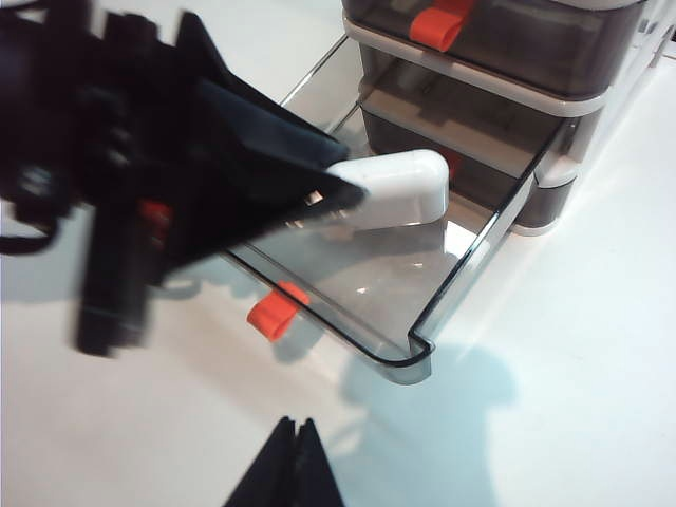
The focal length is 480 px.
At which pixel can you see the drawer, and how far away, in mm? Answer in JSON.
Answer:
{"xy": [481, 248], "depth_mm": 188}

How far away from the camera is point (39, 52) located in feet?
0.42

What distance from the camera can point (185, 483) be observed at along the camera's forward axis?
249 mm

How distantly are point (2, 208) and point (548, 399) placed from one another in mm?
391

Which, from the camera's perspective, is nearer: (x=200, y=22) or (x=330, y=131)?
(x=200, y=22)

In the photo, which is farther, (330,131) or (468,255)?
(330,131)

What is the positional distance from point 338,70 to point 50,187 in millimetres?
159

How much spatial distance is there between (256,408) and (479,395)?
118 millimetres

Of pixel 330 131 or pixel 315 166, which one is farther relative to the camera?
pixel 330 131

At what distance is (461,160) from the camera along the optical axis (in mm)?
263

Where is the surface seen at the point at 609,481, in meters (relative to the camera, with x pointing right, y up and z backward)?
(0.121, -0.104, -0.219)

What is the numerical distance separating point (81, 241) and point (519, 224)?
29.0cm

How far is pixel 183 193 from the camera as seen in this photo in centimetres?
16.4

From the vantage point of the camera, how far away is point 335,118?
0.878 feet

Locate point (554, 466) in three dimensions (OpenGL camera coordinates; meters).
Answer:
(0.098, -0.100, -0.225)

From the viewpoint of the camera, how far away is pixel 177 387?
274mm

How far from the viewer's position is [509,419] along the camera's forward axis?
238 mm

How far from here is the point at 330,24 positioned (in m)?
0.40
